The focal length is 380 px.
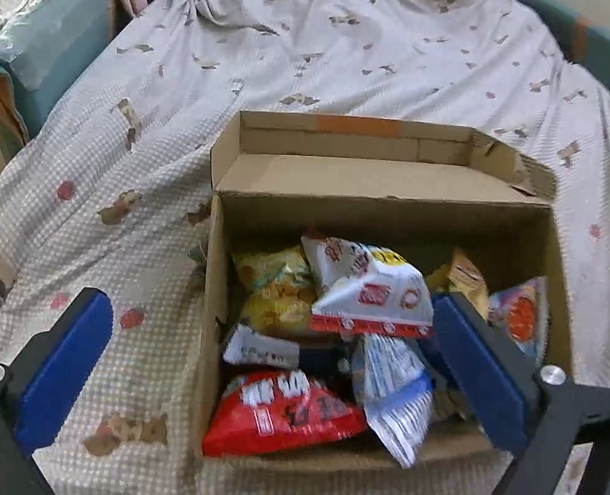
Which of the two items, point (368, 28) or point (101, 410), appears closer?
point (101, 410)

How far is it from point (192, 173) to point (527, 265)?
371mm

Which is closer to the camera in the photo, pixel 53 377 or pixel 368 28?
pixel 53 377

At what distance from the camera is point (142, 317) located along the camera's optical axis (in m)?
0.332

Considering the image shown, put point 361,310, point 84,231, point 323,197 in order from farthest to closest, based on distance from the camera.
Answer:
1. point 84,231
2. point 323,197
3. point 361,310

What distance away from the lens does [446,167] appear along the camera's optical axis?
1.350 feet

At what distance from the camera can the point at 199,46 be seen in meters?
0.733

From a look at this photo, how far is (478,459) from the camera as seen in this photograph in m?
0.273

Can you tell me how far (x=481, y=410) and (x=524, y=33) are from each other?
1.128 m

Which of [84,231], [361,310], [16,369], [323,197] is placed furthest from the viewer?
[84,231]

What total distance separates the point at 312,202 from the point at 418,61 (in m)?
0.633

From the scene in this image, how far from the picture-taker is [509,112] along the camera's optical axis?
0.605 m

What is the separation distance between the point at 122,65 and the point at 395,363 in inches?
22.58

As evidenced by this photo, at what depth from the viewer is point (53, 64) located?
1.241ft

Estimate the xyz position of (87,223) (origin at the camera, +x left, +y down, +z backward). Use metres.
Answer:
(0.232, -0.019, -0.360)

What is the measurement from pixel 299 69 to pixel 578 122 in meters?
0.576

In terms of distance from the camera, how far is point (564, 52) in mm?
953

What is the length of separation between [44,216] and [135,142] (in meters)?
0.167

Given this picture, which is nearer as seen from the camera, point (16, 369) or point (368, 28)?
point (16, 369)

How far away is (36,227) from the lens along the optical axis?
0.344 meters

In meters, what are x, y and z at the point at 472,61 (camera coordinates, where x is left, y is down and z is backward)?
(-0.403, -0.413, -0.747)

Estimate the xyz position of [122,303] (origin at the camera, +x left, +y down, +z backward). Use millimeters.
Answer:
(174, 60, -338)

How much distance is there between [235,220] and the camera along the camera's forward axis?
11.31 inches
